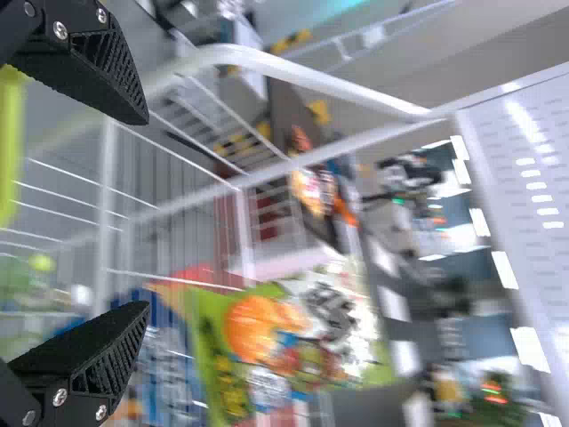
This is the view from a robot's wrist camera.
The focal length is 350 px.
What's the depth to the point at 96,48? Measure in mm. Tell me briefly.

Looks like 110 millimeters.

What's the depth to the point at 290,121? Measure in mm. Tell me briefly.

Looks like 1562 millimeters.

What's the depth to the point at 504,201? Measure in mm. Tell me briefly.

Looks like 414 millimeters.

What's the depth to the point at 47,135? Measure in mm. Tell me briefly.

Looks like 422 millimeters.

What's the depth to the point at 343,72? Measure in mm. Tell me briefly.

Looks like 2036 millimeters.

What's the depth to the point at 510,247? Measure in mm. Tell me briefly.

Looks like 399 millimeters.

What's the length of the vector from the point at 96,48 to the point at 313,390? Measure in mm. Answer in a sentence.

They're about 392 millimeters apart.

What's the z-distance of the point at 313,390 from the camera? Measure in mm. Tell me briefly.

Roughly 394 millimeters.

